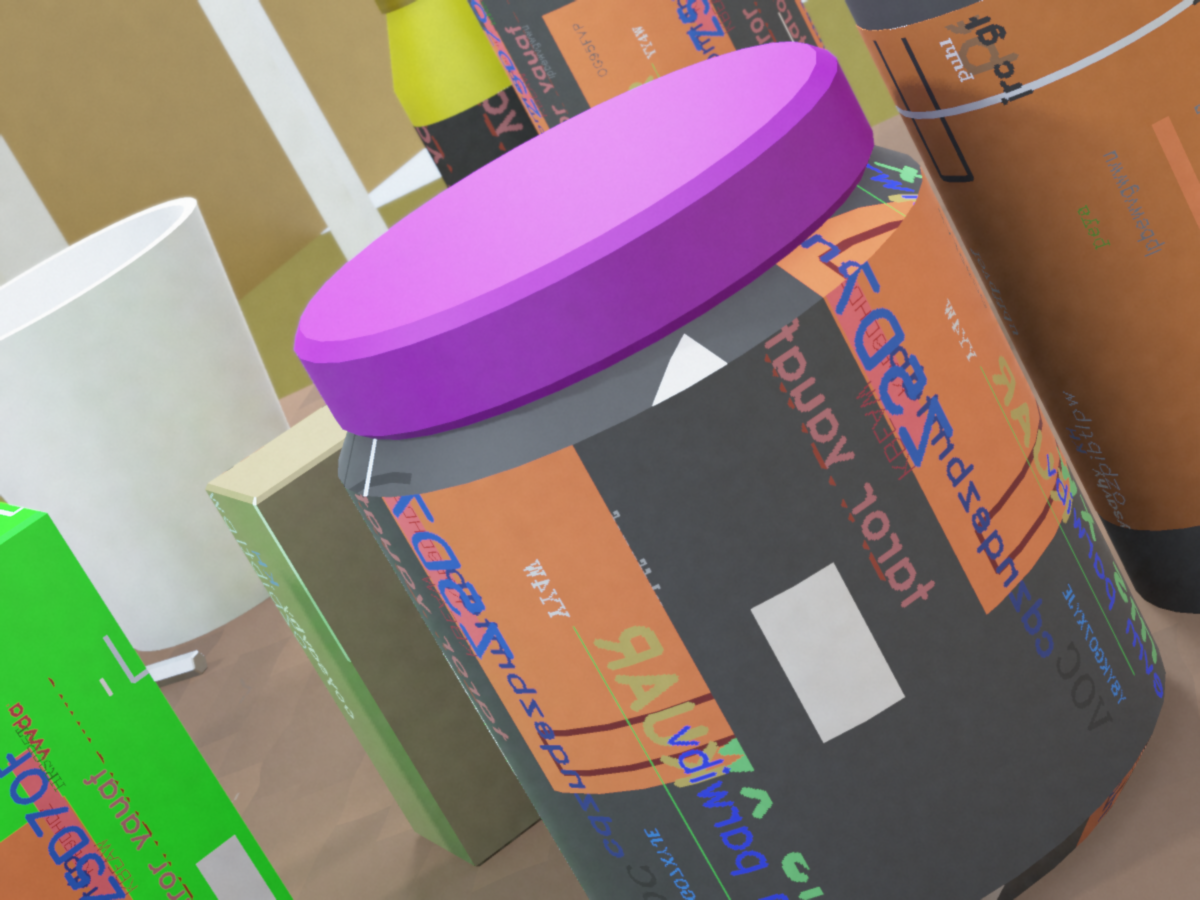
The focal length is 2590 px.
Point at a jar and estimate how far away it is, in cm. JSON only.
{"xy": [738, 504], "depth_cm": 31.2}
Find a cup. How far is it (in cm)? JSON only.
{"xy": [137, 418], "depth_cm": 59.2}
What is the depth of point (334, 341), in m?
0.33
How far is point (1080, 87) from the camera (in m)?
0.35
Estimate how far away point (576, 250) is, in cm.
30.6
